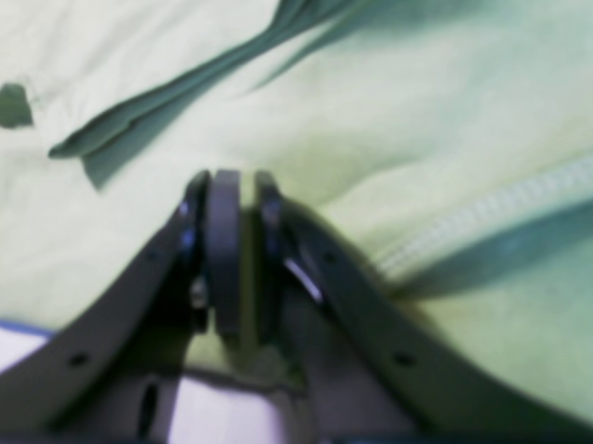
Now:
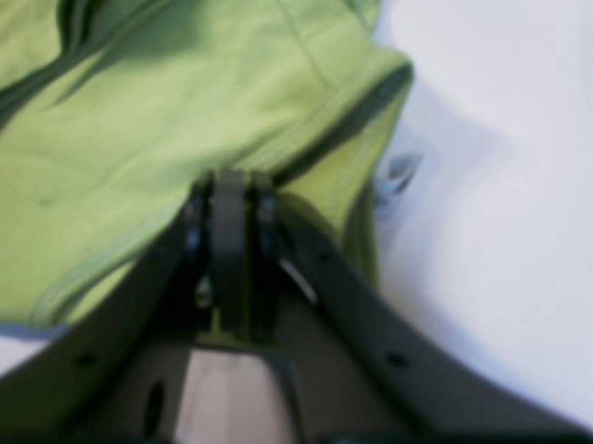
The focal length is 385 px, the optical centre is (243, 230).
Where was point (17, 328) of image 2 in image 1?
[196, 369]
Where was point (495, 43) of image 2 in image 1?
out of view
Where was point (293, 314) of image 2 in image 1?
on the gripper
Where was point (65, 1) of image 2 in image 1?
out of view
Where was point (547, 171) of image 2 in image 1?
out of view
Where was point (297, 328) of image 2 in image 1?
on the gripper
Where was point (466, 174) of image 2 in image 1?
out of view
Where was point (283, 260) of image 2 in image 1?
on the gripper
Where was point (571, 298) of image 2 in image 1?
out of view
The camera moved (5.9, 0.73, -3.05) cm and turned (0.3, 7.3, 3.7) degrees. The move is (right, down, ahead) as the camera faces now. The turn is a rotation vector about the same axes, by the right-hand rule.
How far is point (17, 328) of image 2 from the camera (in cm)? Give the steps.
Same point in image 1: (196, 369)
Lens distortion: small
Without the rotation = (196, 369) rotated by (-0.3, -7.3, -3.7) degrees = (155, 379)
Parallax in x = 155 - 17 = 138 px
Pixels from centre = 155 - 243 = -88 px
Depth = (focal length × move right - pixels from centre × move ahead) / parallax = (385 × 5.9 - (-88) × (-3.05)) / 138 = (2271.5 - 268.4) / 138 = 2003.1 / 138 = 14.5 cm
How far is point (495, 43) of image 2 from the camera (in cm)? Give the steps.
Same point in image 1: out of view, so can't triangulate
Depth ≈ 11.5 cm
